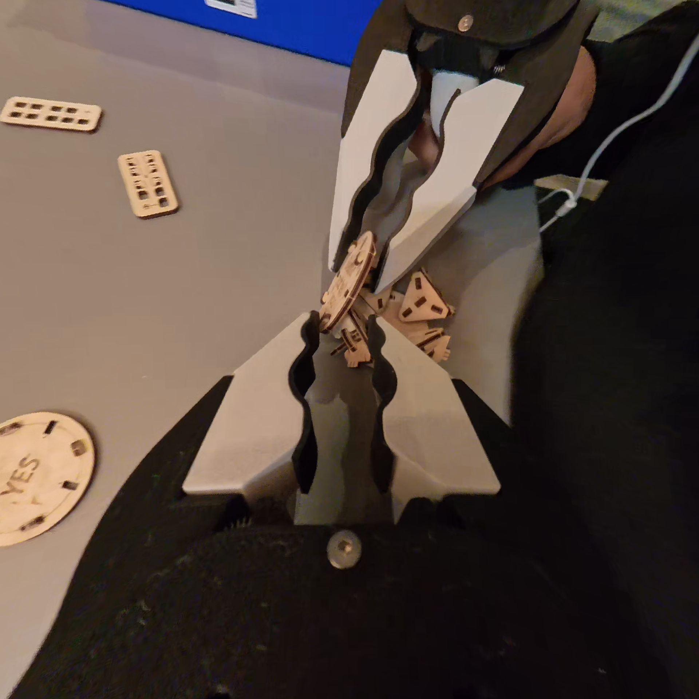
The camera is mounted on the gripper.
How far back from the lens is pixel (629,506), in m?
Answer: 0.120 meters
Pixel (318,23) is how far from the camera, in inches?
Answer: 9.5 inches
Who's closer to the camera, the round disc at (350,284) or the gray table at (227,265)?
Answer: The round disc
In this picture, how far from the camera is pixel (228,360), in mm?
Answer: 160 millimeters
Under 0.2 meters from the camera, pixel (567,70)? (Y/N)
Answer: Y
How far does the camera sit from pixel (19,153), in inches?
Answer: 7.3 inches
